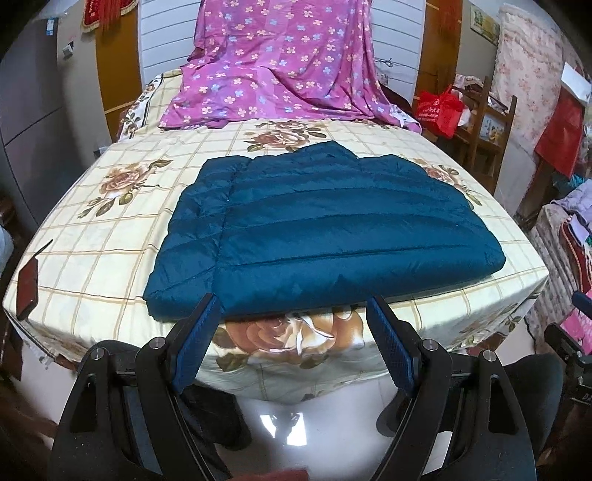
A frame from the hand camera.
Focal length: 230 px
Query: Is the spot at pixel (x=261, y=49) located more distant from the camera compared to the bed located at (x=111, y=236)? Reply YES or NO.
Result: YES
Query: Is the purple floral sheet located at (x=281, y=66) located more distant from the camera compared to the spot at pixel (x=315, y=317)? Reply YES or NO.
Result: YES
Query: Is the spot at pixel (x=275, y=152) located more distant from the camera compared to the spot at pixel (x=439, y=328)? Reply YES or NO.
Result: YES
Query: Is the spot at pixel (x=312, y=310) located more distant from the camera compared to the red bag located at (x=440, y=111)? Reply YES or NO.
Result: NO
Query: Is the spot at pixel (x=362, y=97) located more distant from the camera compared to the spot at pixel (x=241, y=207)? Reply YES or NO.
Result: YES
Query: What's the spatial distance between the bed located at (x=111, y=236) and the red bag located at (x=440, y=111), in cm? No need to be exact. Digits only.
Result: 160
